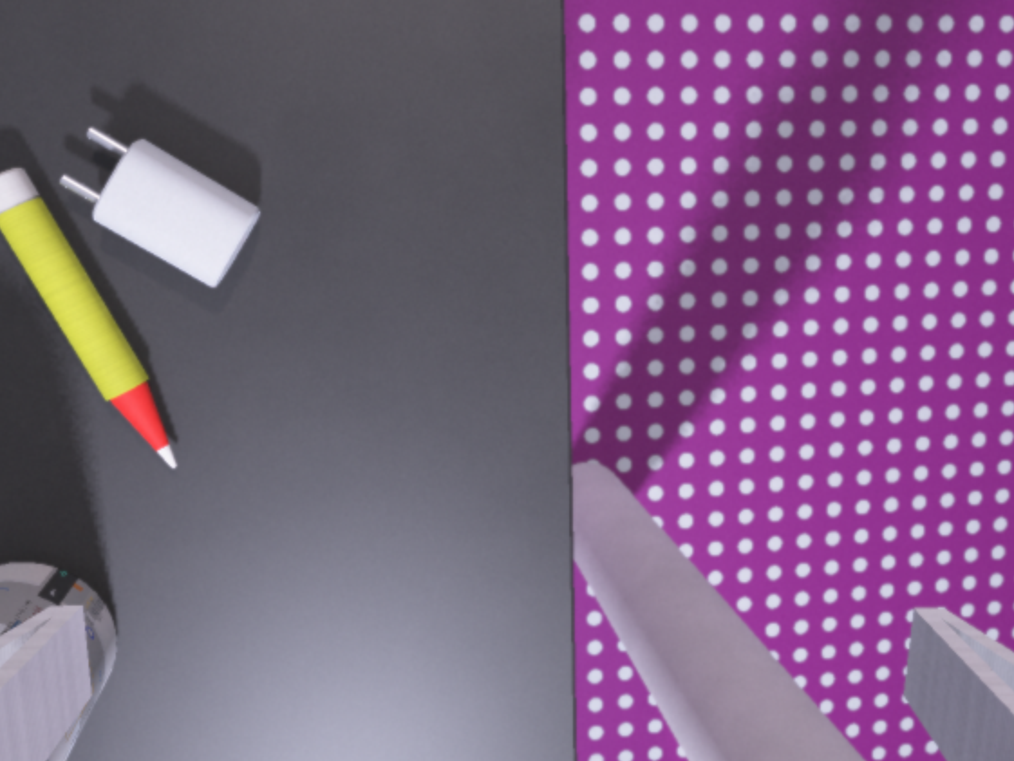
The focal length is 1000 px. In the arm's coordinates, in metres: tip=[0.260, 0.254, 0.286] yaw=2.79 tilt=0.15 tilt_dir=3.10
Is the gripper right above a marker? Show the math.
Marker: pixel (73, 300)
Going straight down, the gripper lands at: (404, 328)
Error right in the image ≈ -0.117 m
Error up in the image ≈ 0.012 m
Image right, in the arm's axes = (cos(yaw), sin(yaw)) = (cos(2.79), sin(2.79)) = (-0.939, 0.344)
Image up, in the arm's axes = (-sin(yaw), cos(yaw)) = (-0.344, -0.939)
Move = error right × image right + error up × image up = -0.117 × (-0.939, 0.344) + 0.012 × (-0.344, -0.939) = (0.106, -0.052) m
Target = tip + move = (0.260, 0.254) + (0.106, -0.052) = (0.366, 0.202) m
Distance to move = √(0.106² + (-0.052)²) = 0.118 m
Lined up (within 0.02 m)? 0.118 ≥ 0.02, so no
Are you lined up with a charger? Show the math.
Charger: pixel (169, 208)
Going straight down, the gripper lands at: (404, 328)
Error right in the image ≈ -0.081 m
Error up in the image ≈ 0.045 m
Image right, in the arm's axes = (cos(yaw), sin(yaw)) = (cos(2.79), sin(2.79)) = (-0.939, 0.344)
Image up, in the arm's axes = (-sin(yaw), cos(yaw)) = (-0.344, -0.939)
Move = error right × image right + error up × image up = -0.081 × (-0.939, 0.344) + 0.045 × (-0.344, -0.939) = (0.061, -0.070) m
Target = tip + move = (0.260, 0.254) + (0.061, -0.070) = (0.321, 0.184) m
Distance to move = √(0.061² + (-0.070)²) = 0.093 m
Lined up (within 0.02 m)? 0.093 ≥ 0.02, so no
